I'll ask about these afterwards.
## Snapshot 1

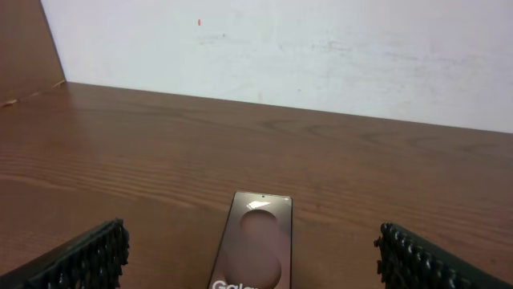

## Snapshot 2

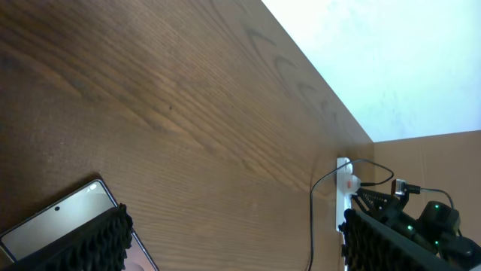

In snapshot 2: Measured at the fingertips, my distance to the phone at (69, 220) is 196 mm.
